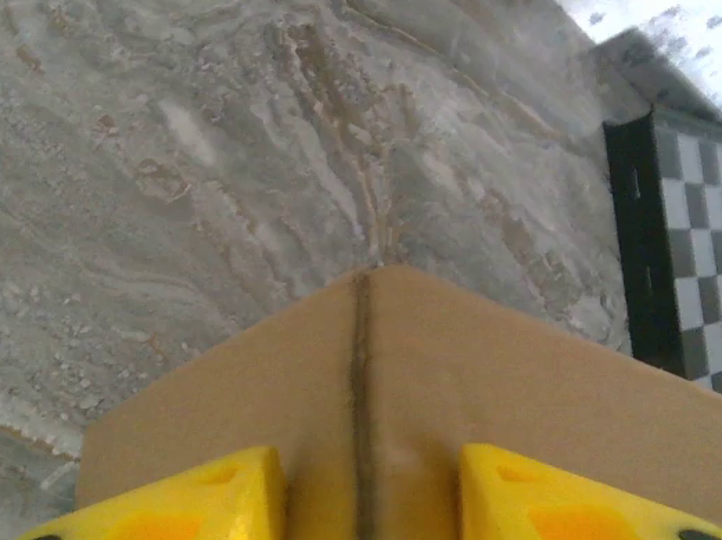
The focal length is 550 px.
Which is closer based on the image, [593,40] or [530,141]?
[530,141]

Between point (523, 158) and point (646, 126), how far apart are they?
0.415 ft

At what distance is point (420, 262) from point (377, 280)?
204 mm

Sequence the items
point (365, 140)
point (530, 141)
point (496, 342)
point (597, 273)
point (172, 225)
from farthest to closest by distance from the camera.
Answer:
point (597, 273), point (530, 141), point (365, 140), point (172, 225), point (496, 342)

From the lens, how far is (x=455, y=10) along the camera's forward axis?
14.20 inches

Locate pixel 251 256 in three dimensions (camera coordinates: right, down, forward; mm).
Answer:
(-50, -6, 248)

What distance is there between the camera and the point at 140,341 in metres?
0.214

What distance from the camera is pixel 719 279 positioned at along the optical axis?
0.470 m

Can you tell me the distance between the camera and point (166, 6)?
0.782 feet

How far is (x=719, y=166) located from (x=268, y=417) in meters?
0.540

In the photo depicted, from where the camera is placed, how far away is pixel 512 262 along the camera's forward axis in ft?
1.193

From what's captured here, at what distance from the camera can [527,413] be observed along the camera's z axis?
111 mm

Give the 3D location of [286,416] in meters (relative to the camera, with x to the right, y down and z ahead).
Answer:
(-0.015, 0.029, 0.108)

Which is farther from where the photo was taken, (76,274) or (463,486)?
(76,274)

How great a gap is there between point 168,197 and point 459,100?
0.205 metres

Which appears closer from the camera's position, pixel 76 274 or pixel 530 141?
pixel 76 274

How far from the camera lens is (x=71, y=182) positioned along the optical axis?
0.206 metres

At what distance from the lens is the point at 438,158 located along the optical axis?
33.3 cm

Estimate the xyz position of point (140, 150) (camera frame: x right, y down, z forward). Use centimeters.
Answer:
(-9.1, -4.9, 22.3)

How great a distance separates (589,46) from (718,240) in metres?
0.204

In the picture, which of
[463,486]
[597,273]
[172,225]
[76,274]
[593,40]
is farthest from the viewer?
[593,40]

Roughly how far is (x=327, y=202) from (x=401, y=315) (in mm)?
177

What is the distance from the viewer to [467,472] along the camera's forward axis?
84mm
